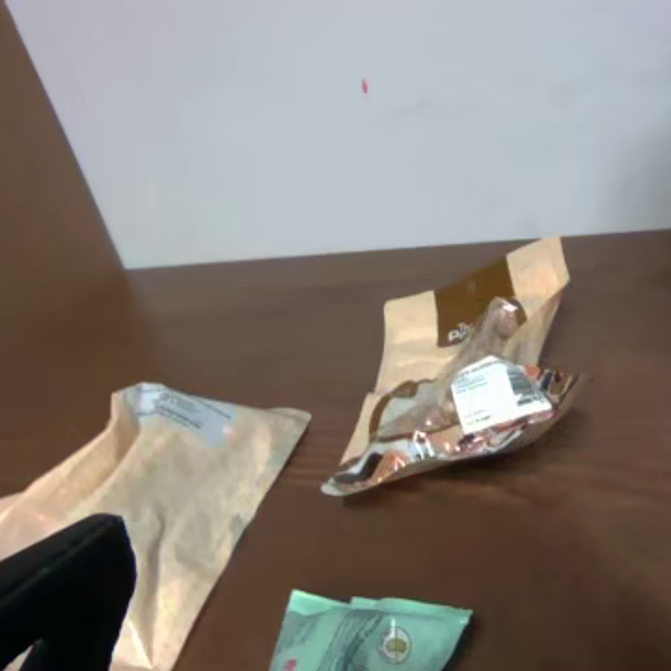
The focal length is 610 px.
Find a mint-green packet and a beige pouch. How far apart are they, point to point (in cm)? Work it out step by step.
Mint-green packet: at (368, 634), depth ≈ 23.2 cm
Beige pouch: at (178, 468), depth ≈ 34.8 cm
Offset across the image ≈ 12.6 cm
Depth offset = 34.8 − 23.2 = 11.6 cm
Distance = √(offset across the image² + depth offset²) = √(12.6² + 11.6²) = 17.1 cm
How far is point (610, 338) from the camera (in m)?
0.446
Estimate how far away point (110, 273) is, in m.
0.723
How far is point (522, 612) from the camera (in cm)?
27.1
